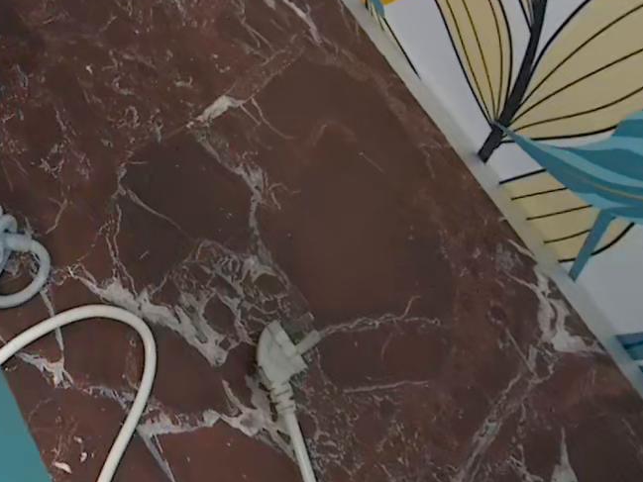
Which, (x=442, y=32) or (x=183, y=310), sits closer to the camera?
(x=183, y=310)

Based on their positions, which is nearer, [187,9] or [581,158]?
[187,9]

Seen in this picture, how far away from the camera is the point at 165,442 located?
1.408ft

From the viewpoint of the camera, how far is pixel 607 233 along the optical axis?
0.618 metres

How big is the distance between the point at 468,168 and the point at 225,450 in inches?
12.33

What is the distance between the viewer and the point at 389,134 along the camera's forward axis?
59.2 centimetres

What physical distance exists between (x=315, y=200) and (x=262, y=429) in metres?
0.169

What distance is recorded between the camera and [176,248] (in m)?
0.474

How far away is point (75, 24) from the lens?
0.489 m

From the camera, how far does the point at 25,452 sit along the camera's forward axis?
158 millimetres

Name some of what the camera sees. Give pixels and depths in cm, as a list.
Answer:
- plug (277, 353): 46.0 cm

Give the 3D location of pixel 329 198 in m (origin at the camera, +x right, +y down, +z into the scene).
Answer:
(0.002, -0.031, 0.547)

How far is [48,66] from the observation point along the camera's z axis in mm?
467

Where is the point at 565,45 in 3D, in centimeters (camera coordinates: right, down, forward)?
(15.9, -13.1, 56.9)

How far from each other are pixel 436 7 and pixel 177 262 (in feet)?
0.996

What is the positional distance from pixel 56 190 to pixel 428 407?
298 millimetres

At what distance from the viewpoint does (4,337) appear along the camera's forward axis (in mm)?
395

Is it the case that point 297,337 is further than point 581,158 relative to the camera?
No
